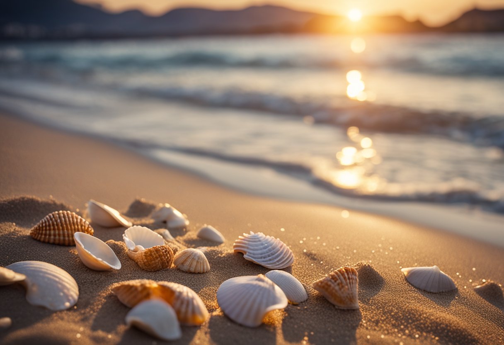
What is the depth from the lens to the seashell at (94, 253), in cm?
53.4
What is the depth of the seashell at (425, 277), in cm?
57.1
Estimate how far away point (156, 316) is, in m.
0.45
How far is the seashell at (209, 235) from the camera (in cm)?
63.5
